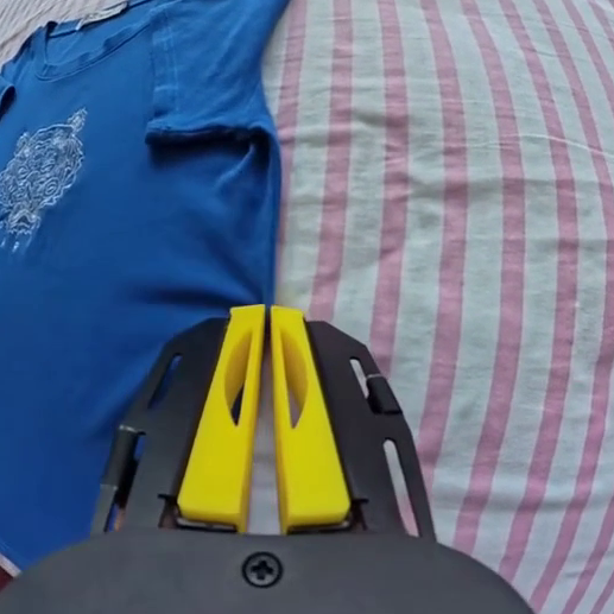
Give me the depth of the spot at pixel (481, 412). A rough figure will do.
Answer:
about 19 centimeters
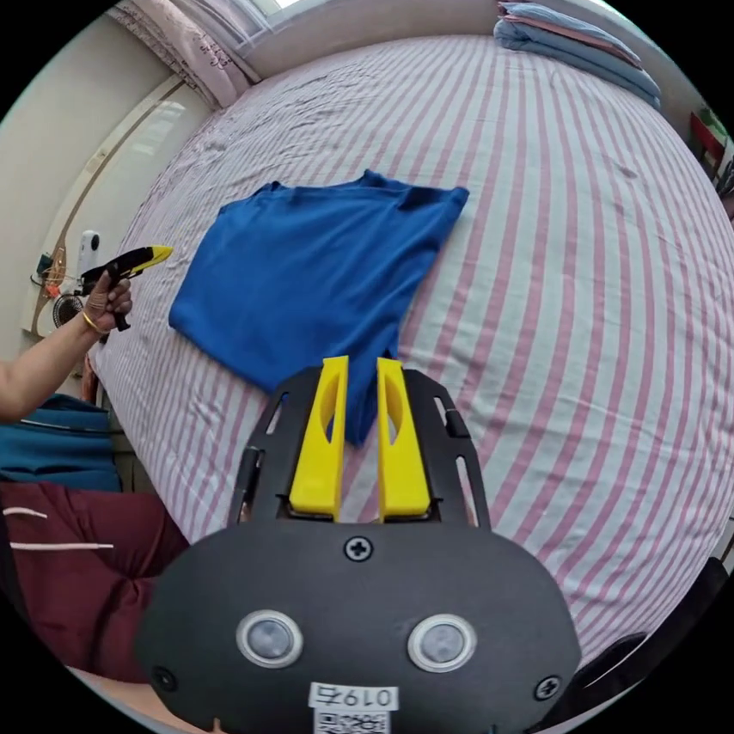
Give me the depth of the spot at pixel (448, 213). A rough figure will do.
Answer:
about 27 centimeters
